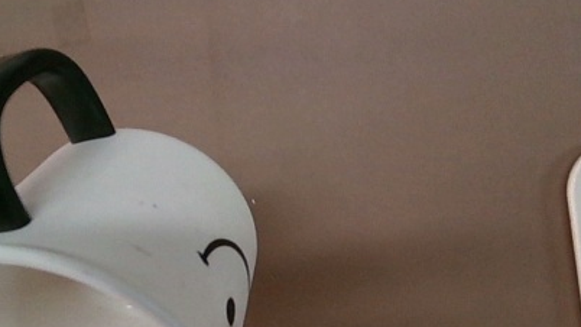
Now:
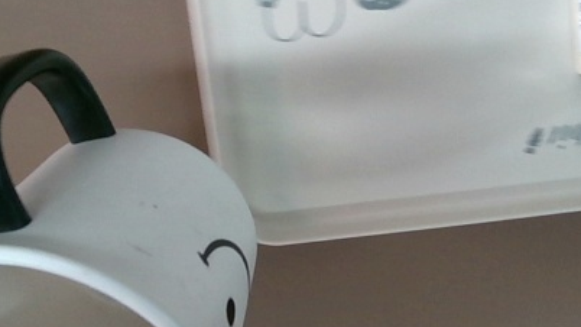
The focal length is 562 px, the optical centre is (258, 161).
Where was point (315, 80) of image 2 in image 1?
out of view
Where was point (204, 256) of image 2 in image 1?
moved
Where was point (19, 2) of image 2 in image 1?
[423, 255]
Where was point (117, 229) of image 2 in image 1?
moved
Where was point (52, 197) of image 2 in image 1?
moved
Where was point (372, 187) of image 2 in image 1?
out of view
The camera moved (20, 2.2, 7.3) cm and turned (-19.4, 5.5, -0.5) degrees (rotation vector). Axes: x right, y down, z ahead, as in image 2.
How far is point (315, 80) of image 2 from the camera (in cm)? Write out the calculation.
Match in image 1: out of view, so can't triangulate
Estimated depth ≈ 31.8 cm
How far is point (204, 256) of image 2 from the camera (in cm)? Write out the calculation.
Match in image 1: it moved, so can't triangulate
Estimated depth ≈ 14.9 cm
